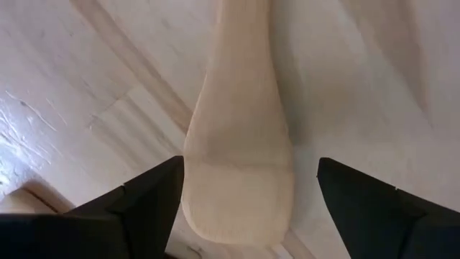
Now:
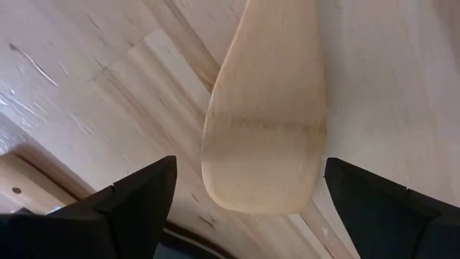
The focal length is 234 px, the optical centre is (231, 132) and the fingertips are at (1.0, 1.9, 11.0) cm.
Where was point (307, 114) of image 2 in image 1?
[274, 155]
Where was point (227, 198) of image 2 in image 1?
[208, 230]
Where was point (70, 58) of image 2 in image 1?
[67, 110]
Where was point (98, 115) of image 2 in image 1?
[92, 156]
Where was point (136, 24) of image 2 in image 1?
[119, 82]
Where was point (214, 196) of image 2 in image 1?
[195, 228]
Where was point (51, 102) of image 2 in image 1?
[53, 146]
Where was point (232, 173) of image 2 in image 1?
[212, 208]
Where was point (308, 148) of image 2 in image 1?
[279, 185]
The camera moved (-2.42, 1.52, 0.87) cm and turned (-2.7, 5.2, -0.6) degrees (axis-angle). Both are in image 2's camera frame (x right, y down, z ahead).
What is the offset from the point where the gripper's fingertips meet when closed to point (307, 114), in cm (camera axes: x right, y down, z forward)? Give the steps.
In image 1: (274, 155)
Lens distortion: small
Corrected for the turn = (274, 155) rotated by (2.7, -5.2, 0.6) degrees = (252, 144)
Shift in x = 252 − 307 = -55 px
Pixels from centre = 252 − 231 = 21 px
Depth = (focal length × move right − pixels from centre × move ahead) / shift = (234 × (-2.42) − 21 × 0.87) / (-55) = (-566.28 − 18.27) / (-55) = -584.55 / (-55) = 10.6 cm
Right of the camera = (x − centre x) × depth / focal length = (307 − 231) × 10.6 / 234 = 3.4 cm
Down from the camera = (y − centre y) × depth / focal length = (114 − 132) × 10.6 / 234 = -0.8 cm
From the fingertips = (right, down, depth) − fingertips = (3.4, -0.8, 10.6) − (1.0, 1.9, 11.0) = (2.4, -2.7, -0.4) cm
Is that point where the fingertips would close? no
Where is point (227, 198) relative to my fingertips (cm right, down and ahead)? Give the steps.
In image 1: (208, 230)
Lens distortion: small
Corrected for the turn = (208, 230) rotated by (2.7, -5.2, 0.6) degrees = (186, 218)
Shift in x = 186 − 227 = -41 px
Pixels from centre = 186 − 231 = -45 px
Depth = (focal length × move right − pixels from centre × move ahead) / shift = (234 × (-2.42) − (-45) × 0.87) / (-41) = (-566.28 − (-39.15)) / (-41) = -527.13 / (-41) = 12.9 cm
Right of the camera = (x − centre x) × depth / focal length = (227 − 231) × 12.9 / 234 = -0.2 cm
Down from the camera = (y − centre y) × depth / focal length = (198 − 132) × 12.9 / 234 = 3.6 cm
From the fingertips = (right, down, depth) − fingertips = (-0.2, 3.6, 12.9) − (1.0, 1.9, 11.0) = (-1.2, 1.7, 1.9) cm
Is that point where the fingertips would close? no
